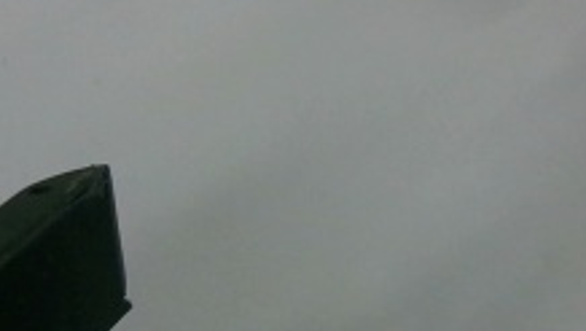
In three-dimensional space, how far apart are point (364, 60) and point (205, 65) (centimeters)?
roughly 7.2 cm

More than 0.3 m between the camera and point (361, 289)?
no

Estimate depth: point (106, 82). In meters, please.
roughly 0.269 m

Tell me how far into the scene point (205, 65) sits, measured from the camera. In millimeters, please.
roughly 268 mm

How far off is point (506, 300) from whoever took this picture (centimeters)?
roughly 18.8 cm

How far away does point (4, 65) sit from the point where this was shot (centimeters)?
roughly 28.1 cm

